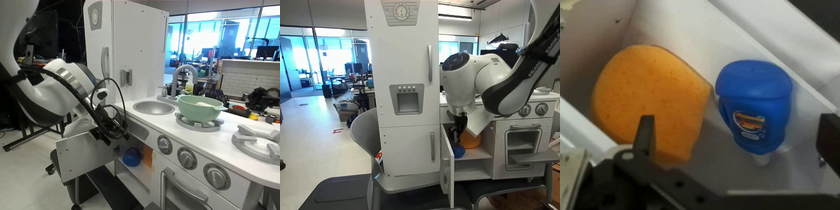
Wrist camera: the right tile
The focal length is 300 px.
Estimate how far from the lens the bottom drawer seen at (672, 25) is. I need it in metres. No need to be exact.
0.32 m
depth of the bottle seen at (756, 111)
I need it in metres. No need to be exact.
0.27 m
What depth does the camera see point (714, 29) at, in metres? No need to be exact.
0.30 m
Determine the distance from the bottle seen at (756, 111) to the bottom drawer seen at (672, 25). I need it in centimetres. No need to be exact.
13 cm
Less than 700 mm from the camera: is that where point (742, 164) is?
Yes
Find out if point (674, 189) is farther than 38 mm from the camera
Yes
